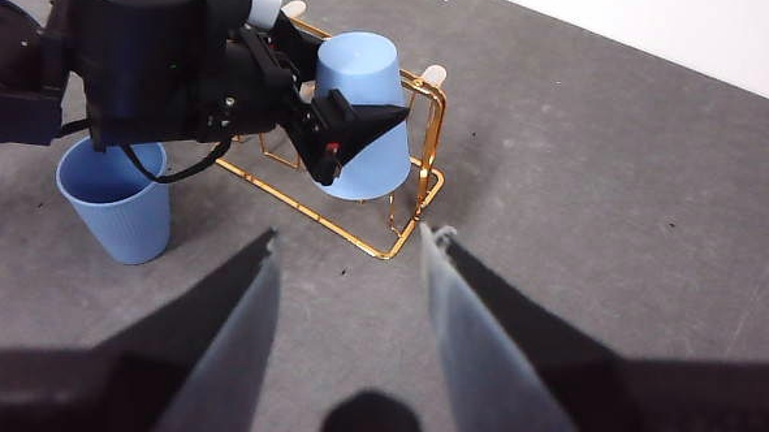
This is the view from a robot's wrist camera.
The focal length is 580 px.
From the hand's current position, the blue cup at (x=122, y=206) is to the left.
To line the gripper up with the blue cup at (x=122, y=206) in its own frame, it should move 18.6cm left and 14.8cm down.
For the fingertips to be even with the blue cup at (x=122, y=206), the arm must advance 29.8cm.
